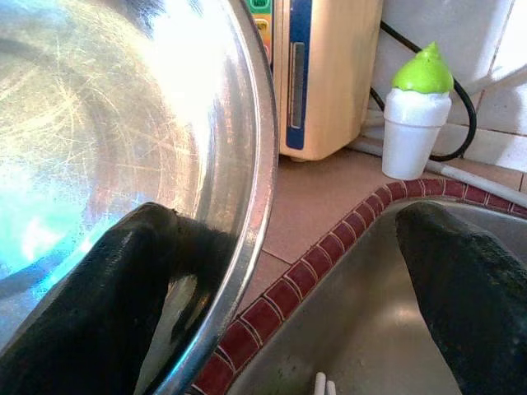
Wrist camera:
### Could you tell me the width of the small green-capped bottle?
Probably around 0.055 m.

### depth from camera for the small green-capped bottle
It's about 0.277 m away.

